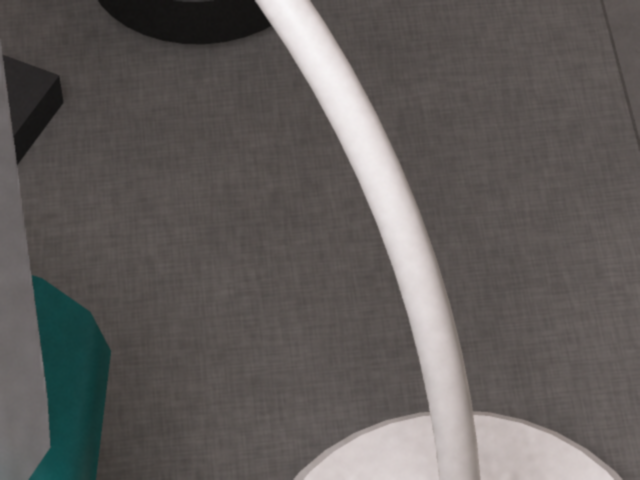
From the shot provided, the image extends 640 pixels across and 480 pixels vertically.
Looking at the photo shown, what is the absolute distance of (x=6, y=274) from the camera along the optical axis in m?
0.562

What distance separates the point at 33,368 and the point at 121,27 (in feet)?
1.273

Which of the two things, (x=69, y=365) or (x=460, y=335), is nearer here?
(x=69, y=365)

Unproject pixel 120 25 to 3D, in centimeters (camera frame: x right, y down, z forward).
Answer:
(-9.0, -9.6, 97.3)

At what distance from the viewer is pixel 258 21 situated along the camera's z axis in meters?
0.959

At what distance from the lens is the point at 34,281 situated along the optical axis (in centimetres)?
67.0

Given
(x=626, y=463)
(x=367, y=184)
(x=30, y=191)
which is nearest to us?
(x=367, y=184)

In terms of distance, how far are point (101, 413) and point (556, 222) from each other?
280 millimetres

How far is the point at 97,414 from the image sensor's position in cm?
68.1

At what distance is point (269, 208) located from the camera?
90.7 cm

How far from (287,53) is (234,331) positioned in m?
0.153

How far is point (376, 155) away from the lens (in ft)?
2.117

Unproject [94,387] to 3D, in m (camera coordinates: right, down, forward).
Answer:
(-0.071, 0.046, 0.681)

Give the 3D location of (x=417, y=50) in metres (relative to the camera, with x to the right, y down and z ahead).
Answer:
(0.043, -0.084, 0.961)

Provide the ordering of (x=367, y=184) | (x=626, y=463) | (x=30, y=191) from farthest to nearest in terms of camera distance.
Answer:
1. (x=30, y=191)
2. (x=626, y=463)
3. (x=367, y=184)

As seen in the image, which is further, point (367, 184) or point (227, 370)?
point (227, 370)

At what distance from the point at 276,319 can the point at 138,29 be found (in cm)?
16.8

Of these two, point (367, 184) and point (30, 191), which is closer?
point (367, 184)

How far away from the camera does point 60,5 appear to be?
3.220ft

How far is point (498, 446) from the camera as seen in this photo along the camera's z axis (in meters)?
0.812

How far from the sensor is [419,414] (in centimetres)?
82.4

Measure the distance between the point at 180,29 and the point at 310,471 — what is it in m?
0.239

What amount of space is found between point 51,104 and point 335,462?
0.225m
